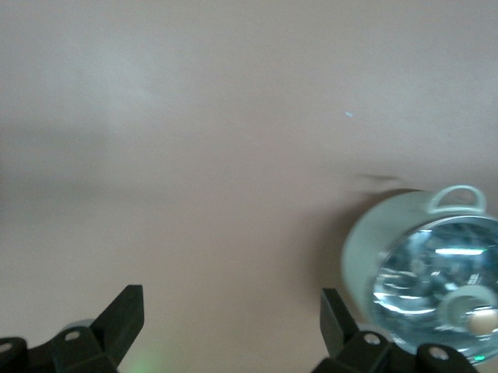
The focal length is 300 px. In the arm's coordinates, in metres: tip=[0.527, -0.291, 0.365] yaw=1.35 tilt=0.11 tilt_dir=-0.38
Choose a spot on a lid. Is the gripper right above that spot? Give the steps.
Lid: pixel (434, 291)
Where the gripper would land: (249, 183)
Offset right in the picture ≈ 0.277 m
Offset up in the picture ≈ -0.150 m
Picture right, in the arm's axes = (cos(yaw), sin(yaw)) = (cos(1.35), sin(1.35)) = (0.219, 0.976)
Picture up, in the arm's axes = (-sin(yaw), cos(yaw)) = (-0.976, 0.219)
Move = offset right × picture right + offset up × picture up = 0.277 × (0.219, 0.976) + (-0.150) × (-0.976, 0.219) = (0.207, 0.238) m
Goal = tip + move = (0.527, -0.291) + (0.207, 0.238) = (0.734, -0.053) m
Length of the move = √(0.207² + 0.238²) = 0.315 m
Lined up (within 0.02 m)? 0.315 ≥ 0.02, so no
